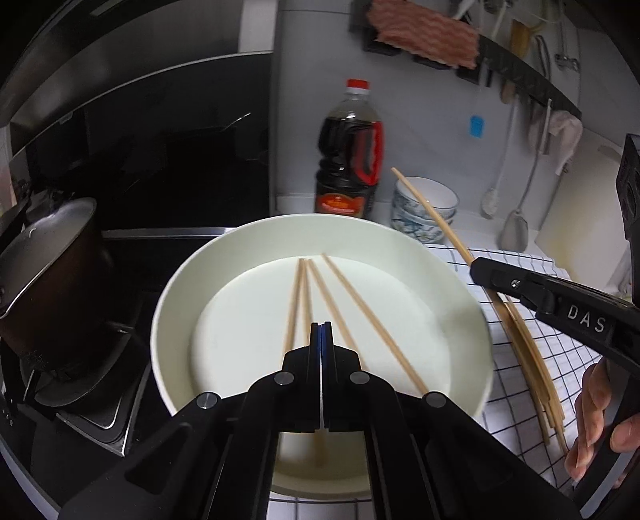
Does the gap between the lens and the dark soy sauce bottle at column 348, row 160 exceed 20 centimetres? yes
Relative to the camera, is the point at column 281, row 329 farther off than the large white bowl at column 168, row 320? yes
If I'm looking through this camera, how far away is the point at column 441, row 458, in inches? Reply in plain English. The z-distance from the camera to the point at column 441, row 458 is 1.7 inches.
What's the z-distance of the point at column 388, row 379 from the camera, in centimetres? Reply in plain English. From the lens, the point at column 388, row 379 is about 19.7 centimetres away.
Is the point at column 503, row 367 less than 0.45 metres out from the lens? yes
